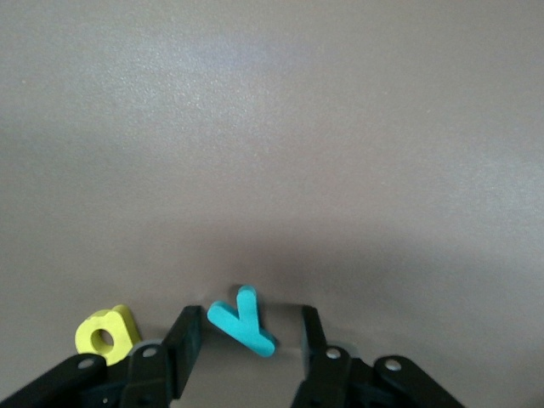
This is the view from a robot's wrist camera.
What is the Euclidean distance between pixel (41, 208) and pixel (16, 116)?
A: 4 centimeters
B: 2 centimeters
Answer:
A
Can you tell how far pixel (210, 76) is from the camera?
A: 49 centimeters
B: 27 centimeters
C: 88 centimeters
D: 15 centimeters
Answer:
D
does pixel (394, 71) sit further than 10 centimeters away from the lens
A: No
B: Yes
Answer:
B
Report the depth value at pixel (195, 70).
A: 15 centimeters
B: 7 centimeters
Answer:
A
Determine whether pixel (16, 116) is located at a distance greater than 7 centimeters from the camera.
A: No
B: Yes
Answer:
B
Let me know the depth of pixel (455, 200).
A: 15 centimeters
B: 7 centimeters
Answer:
A
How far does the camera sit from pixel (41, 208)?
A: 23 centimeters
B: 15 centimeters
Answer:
B
